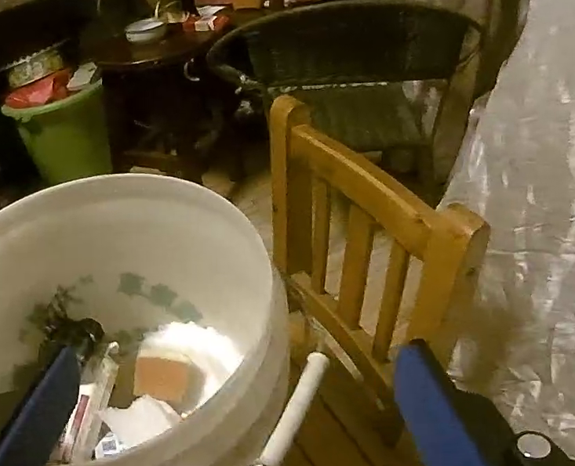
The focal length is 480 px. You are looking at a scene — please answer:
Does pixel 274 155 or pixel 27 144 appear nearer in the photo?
pixel 274 155

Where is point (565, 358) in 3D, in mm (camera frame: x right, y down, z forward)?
(234, 105, 345)

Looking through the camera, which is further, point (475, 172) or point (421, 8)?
point (421, 8)

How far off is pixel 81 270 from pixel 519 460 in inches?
15.36

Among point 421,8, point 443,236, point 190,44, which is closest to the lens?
point 443,236

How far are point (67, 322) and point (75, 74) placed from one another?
1.075 m

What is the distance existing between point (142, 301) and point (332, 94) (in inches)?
28.98

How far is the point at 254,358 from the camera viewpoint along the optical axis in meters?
0.222

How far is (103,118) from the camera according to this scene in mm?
1284

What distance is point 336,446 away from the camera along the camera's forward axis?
44.0 centimetres

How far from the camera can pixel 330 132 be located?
946mm

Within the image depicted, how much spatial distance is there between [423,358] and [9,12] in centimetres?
134.0

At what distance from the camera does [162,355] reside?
425 mm

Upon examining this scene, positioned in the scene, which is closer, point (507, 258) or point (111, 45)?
point (507, 258)

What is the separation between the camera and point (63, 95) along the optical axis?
1.184 meters

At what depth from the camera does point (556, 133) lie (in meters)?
0.294

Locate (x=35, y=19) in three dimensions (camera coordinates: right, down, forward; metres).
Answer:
(-0.719, -0.624, 1.158)

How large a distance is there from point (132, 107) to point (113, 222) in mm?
992

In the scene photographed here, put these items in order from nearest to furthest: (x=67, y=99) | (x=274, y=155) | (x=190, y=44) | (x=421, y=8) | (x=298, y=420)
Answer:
1. (x=298, y=420)
2. (x=274, y=155)
3. (x=421, y=8)
4. (x=190, y=44)
5. (x=67, y=99)

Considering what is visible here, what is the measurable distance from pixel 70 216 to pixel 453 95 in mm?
961

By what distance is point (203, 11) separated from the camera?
1269 millimetres

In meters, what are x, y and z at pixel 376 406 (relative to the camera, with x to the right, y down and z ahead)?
(0.090, 0.170, 0.447)

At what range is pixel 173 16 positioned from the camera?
1.298 m
